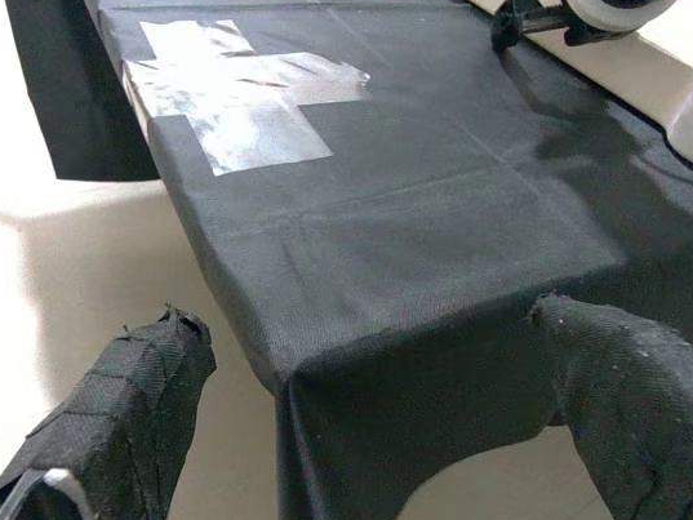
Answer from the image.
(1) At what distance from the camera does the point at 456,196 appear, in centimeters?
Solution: 28.9
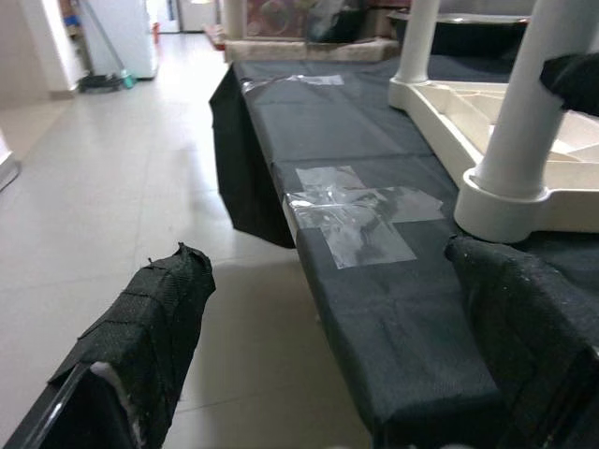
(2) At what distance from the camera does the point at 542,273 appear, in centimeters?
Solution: 7.3
